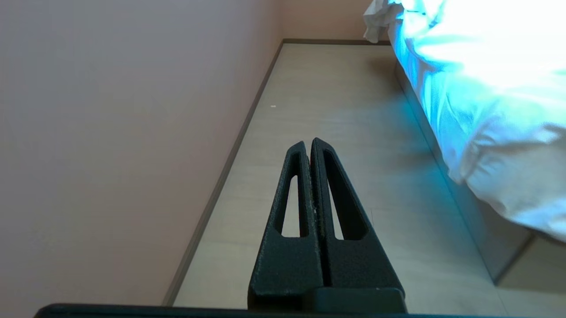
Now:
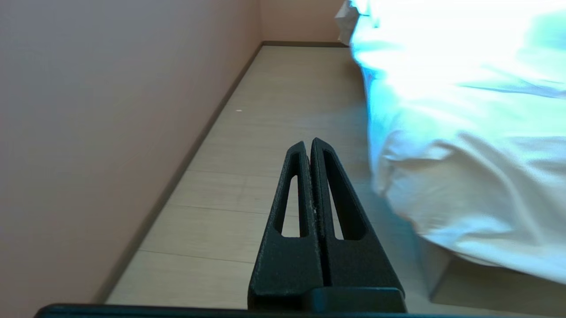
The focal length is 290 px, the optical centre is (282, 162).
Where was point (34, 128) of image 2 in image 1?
[135, 118]
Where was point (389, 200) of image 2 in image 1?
[471, 185]
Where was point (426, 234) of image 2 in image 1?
[513, 216]
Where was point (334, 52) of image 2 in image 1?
[358, 50]
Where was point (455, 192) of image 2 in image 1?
[552, 174]
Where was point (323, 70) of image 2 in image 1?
[348, 67]
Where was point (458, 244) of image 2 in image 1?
[549, 224]
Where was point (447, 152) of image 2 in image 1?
[556, 134]
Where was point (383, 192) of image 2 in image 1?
[464, 177]
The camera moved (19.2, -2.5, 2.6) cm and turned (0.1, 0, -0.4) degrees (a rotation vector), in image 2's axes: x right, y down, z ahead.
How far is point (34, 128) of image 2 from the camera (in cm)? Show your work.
Same point in image 1: (135, 118)
Lens distortion: small
With the camera's turn undone = (135, 118) rotated by (-0.1, 0, 0.4) degrees = (135, 117)
Disparity in x = 135 - 34 = 101 px
Pixels from centre = 135 - 282 = -147 px
Depth = (focal length * move right - pixels from centre * move ahead) / disparity = (290 * 19.2 - (-147) * 2.6) / 101 = (5568 - (-382.2)) / 101 = 5950.2 / 101 = 58.9 cm
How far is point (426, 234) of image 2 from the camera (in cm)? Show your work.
Same point in image 1: (513, 216)
Lens distortion: small
With the camera's turn undone = (513, 216) rotated by (-0.1, 0, 0.4) degrees = (513, 218)
Disparity in x = 513 - 426 = 87 px
Pixels from centre = 513 - 282 = 231 px
Depth = (focal length * move right - pixels from centre * move ahead) / disparity = (290 * 19.2 - 231 * 2.6) / 87 = (5568 - 600.6) / 87 = 4967.4 / 87 = 57.1 cm
